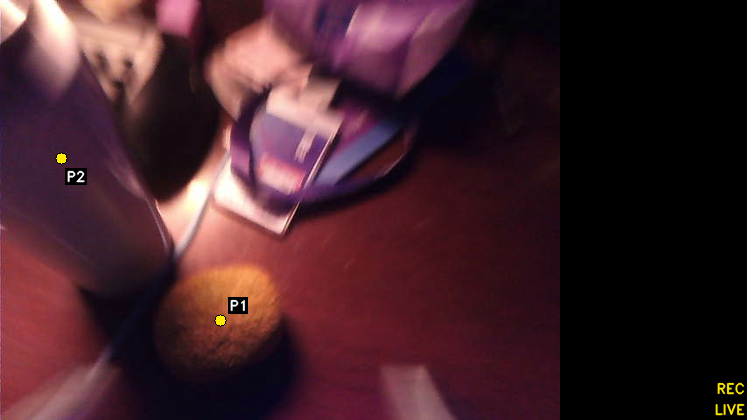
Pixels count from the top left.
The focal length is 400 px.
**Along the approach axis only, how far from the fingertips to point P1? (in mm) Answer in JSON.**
{"answer_mm": 87}

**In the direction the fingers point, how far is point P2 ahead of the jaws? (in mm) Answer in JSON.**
{"answer_mm": 60}

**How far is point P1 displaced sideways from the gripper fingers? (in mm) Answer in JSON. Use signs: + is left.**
{"left_mm": 26}

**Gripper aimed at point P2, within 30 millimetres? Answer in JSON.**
{"answer": false}

